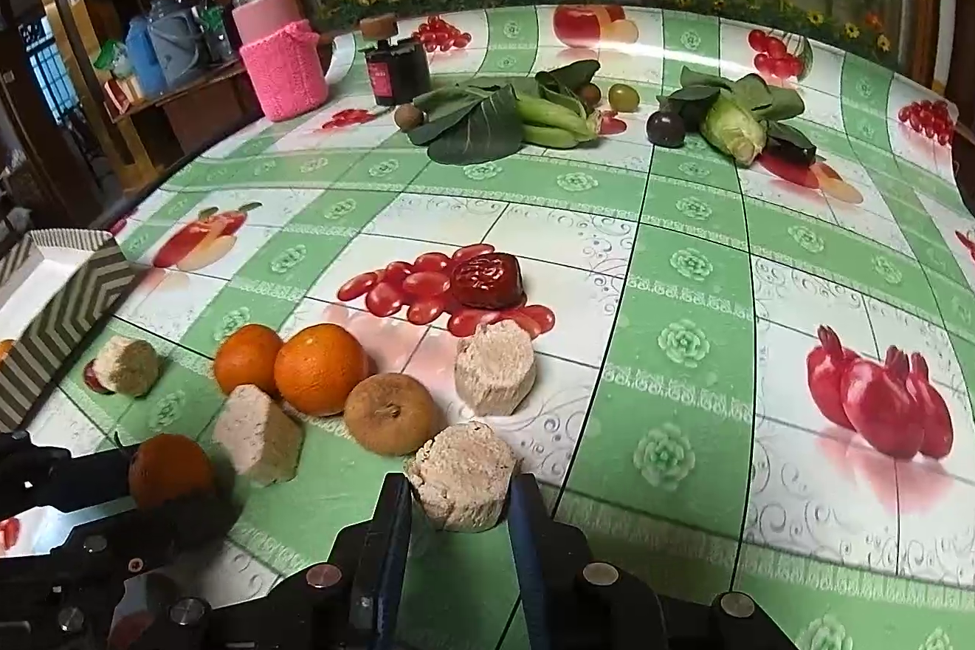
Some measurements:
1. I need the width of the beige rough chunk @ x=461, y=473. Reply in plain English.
The estimated width of the beige rough chunk @ x=461, y=473 is 2.8 cm.
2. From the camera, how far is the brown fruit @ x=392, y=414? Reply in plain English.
The depth of the brown fruit @ x=392, y=414 is 13.0 cm.
